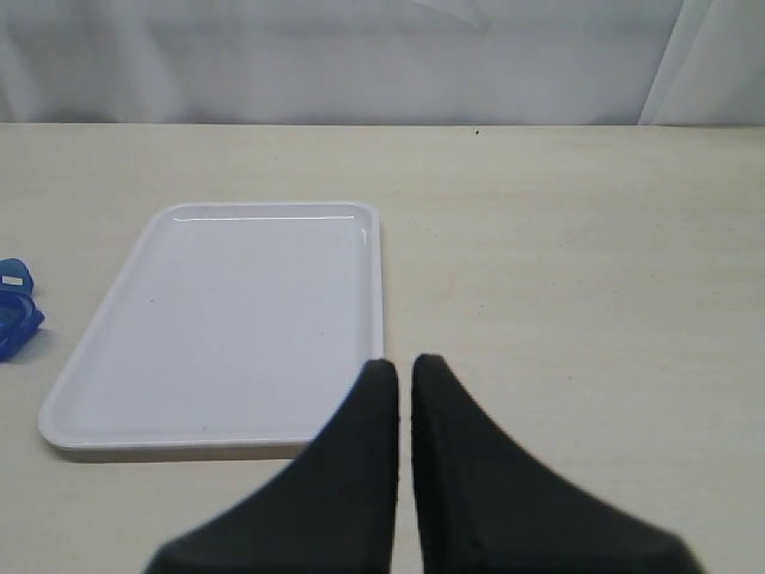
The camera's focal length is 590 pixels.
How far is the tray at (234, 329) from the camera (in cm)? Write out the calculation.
Real size ≈ 20.2 cm
Opposite edges: (87, 331), (382, 320)
Size in the image = sqrt((382 - 87)^2 + (331 - 320)^2) = 295 px
Distance = focal length * real size / size in the image = 590 * 20.2 / 295 = 40.4 cm
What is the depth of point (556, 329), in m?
0.422
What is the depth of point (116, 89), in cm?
69.1
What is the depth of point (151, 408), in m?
0.361
